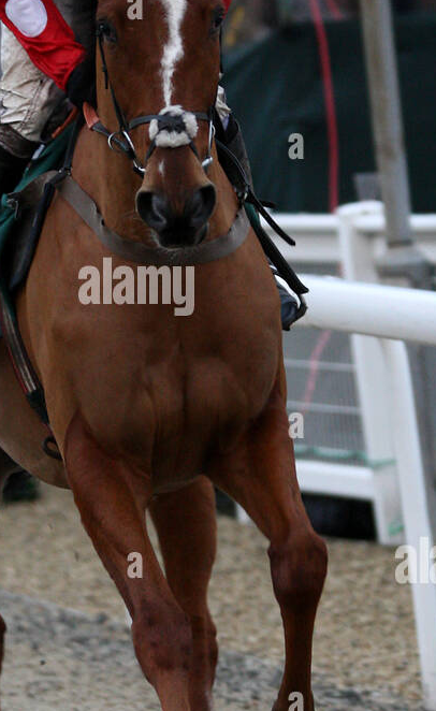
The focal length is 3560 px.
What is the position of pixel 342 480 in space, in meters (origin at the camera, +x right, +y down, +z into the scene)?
(0.50, 0.50, 14.32)

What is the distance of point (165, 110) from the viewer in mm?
6357

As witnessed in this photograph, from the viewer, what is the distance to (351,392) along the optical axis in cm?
1462

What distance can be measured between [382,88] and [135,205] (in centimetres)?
638

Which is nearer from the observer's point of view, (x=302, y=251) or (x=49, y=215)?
(x=49, y=215)

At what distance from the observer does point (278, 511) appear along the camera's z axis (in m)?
7.07

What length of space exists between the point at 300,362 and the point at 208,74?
8.39m

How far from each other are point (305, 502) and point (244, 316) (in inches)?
302

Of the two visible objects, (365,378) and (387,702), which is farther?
(365,378)

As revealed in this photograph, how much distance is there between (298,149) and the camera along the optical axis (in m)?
15.7

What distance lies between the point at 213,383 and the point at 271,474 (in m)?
0.28

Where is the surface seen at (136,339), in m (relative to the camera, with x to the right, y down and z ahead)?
(-0.16, -0.03, 6.94)

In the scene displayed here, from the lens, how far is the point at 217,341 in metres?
6.99

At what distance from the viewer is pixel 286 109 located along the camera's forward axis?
1618cm

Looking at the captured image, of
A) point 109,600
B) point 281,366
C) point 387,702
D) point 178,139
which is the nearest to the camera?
point 178,139

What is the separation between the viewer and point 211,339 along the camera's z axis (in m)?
6.97

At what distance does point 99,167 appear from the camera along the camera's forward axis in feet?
23.7

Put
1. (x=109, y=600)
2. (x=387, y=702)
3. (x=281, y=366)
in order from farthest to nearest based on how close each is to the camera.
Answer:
(x=109, y=600) > (x=387, y=702) > (x=281, y=366)

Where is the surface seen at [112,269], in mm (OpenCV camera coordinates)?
(-210, -172, 7067)

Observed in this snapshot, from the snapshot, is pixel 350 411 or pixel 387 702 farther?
pixel 350 411

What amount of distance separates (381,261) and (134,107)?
6.67 metres

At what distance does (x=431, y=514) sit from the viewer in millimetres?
13173

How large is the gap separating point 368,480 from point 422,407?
71cm
